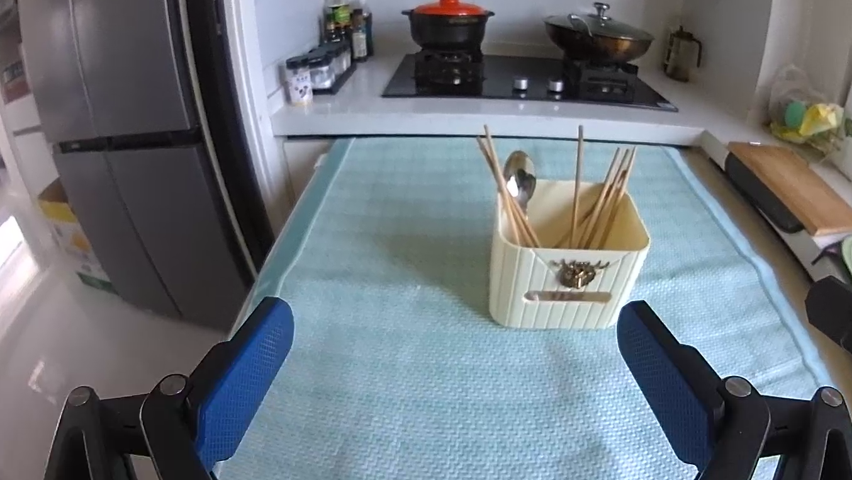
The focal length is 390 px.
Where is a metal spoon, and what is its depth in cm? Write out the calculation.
Location: (520, 176)
Edge pixels: (512, 153), (528, 200)
Apparent span = √((528 − 512)² + (200 − 153)²) = 50 px
True span ≈ 5.9 cm
Distance from the camera = focal length × true span ÷ apparent span = 390 × 5.9 ÷ 50 = 46.0 cm
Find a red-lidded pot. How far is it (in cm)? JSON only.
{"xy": [447, 22], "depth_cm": 92.0}
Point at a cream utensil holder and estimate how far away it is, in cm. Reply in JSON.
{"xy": [545, 287], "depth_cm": 38.2}
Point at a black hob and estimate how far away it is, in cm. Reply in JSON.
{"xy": [423, 74], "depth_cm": 98.1}
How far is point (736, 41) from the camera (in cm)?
86.4
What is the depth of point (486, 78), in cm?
100.6
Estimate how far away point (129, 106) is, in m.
0.72
